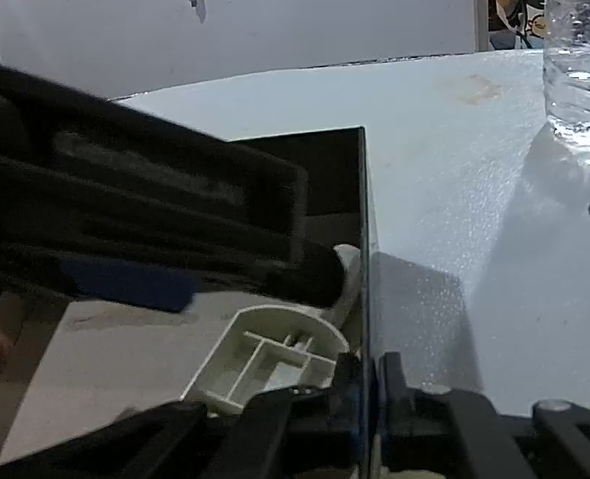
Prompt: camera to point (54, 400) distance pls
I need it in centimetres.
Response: Around 22.2 cm

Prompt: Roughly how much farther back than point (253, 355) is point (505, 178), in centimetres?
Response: Around 9.3 cm

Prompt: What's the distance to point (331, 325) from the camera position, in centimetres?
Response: Around 19.6 cm

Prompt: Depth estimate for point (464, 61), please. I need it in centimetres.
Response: Around 43.2 cm

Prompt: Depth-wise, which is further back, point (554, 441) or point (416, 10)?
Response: Point (416, 10)

